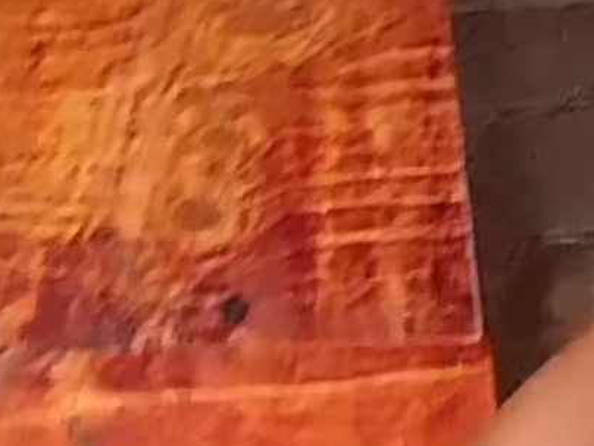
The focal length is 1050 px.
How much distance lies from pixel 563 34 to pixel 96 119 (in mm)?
1073

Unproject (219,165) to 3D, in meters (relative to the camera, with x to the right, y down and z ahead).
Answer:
(-0.044, -0.033, 0.600)

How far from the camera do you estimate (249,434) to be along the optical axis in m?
0.488

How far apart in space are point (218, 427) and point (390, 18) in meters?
0.295

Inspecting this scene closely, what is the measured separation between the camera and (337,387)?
1.648 feet

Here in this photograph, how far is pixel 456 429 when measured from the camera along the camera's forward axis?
1.585ft

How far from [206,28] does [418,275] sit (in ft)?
0.769

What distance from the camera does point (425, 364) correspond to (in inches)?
19.90

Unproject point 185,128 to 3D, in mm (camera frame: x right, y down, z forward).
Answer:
(-65, -55, 616)

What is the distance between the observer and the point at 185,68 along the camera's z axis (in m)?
0.645

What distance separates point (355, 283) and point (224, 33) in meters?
0.213

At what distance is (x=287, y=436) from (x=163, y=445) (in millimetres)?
57

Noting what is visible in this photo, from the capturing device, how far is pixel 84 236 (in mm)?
581

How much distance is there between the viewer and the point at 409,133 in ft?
1.958

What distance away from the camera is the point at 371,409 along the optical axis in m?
0.493

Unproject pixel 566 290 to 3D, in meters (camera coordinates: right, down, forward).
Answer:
(0.326, 0.081, 1.272)

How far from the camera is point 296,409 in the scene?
1.627 ft

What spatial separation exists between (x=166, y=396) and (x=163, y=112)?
196mm
